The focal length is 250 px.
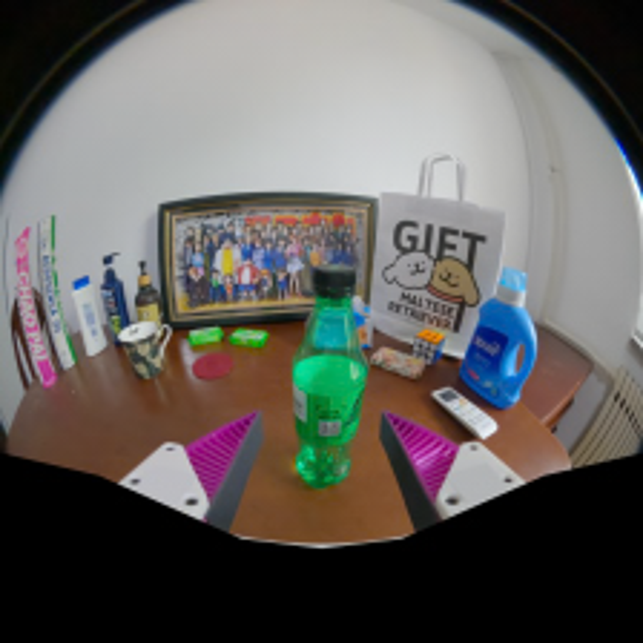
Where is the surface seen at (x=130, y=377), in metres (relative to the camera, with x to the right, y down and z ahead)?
(-0.404, 0.120, 0.403)

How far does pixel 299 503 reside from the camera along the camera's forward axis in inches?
8.97

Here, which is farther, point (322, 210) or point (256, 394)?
point (322, 210)

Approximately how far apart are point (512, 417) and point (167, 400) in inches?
24.23

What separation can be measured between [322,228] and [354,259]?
129 mm

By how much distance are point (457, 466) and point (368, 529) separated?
199 millimetres

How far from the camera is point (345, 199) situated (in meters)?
0.639

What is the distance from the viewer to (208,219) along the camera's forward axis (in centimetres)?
58.2

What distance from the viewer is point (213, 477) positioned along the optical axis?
0.079 meters

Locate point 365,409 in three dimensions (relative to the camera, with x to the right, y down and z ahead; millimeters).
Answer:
(71, 142, 384)

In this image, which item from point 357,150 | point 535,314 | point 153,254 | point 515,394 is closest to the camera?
point 515,394

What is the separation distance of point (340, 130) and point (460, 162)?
0.413 meters

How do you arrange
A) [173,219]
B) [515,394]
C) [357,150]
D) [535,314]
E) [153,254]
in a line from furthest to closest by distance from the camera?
[535,314] > [357,150] > [153,254] > [173,219] > [515,394]

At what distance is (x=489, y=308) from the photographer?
0.375 m

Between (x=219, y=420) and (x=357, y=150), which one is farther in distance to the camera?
(x=357, y=150)

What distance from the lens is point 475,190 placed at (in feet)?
2.642

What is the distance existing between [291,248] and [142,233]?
0.466 m

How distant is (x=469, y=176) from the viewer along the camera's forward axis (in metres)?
0.772

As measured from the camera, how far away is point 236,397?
39.8 cm

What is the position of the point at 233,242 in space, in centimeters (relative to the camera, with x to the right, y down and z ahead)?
(-23.1, -20.5, 61.1)

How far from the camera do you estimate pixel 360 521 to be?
205 millimetres

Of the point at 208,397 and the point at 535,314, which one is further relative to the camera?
the point at 535,314

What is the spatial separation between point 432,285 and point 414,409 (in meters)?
0.279
